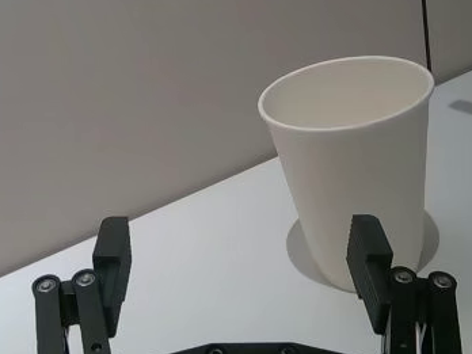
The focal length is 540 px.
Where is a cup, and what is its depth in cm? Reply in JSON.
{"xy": [351, 148], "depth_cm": 24.5}
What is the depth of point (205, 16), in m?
0.40
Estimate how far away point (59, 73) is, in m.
0.37
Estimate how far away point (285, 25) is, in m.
0.43
